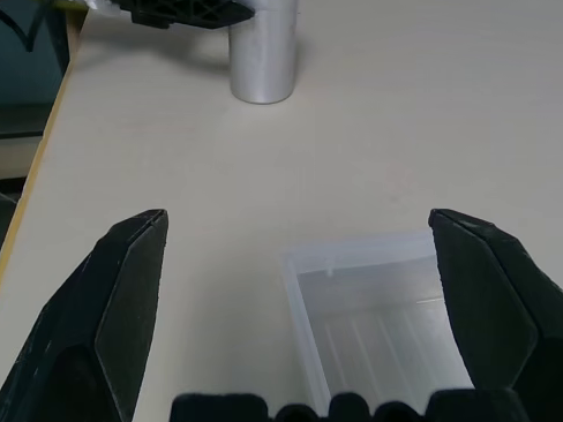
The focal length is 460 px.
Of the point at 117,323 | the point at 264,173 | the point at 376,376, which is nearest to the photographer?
the point at 117,323

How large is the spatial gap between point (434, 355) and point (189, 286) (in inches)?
4.69

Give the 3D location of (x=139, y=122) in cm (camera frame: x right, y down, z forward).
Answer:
(-10.5, -6.5, 32.6)

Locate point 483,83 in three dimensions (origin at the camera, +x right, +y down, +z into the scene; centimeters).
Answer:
(17.8, -11.2, 39.9)

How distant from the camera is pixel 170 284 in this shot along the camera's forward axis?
22.8 centimetres

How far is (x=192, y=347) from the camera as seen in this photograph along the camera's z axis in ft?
0.665

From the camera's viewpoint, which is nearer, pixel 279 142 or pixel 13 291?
pixel 13 291

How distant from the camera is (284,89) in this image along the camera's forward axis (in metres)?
0.353

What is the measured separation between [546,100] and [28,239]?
401 mm

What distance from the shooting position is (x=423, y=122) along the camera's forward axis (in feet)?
1.143

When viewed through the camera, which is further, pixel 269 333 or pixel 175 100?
pixel 175 100

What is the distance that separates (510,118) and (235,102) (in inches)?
8.55

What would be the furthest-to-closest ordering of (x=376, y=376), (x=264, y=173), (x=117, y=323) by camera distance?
(x=264, y=173) > (x=376, y=376) > (x=117, y=323)

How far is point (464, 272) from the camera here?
10.7 centimetres

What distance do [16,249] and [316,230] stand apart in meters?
0.161

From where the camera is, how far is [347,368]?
197 millimetres

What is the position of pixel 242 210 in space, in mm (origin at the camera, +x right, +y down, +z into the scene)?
(-24, 0, 271)

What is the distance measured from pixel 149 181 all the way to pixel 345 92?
0.605 feet

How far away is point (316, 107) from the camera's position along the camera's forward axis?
357 millimetres

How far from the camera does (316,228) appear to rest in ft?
0.862

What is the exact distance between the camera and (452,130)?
34.2 centimetres

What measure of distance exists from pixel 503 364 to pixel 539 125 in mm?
325

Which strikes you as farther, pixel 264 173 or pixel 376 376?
pixel 264 173
